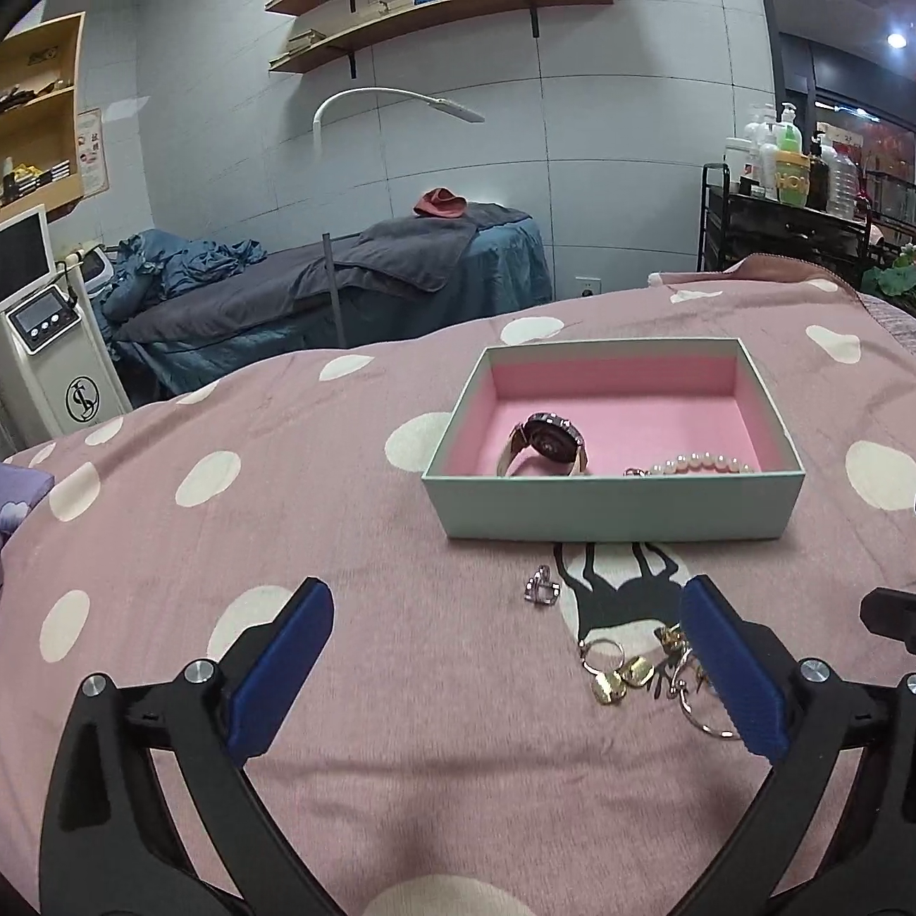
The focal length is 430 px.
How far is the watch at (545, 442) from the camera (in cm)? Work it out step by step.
Real span ≈ 5.1 cm
Opposite edges: (505, 444), (583, 442)
Span in pixels = sqrt((583 - 505)^2 + (444 - 442)^2) = 78 px
Distance = focal length * real span / span in pixels = 430 * 5.1 / 78 = 28.1 cm
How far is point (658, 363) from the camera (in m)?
0.310
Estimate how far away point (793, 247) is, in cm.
68.6
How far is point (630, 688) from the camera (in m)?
0.164
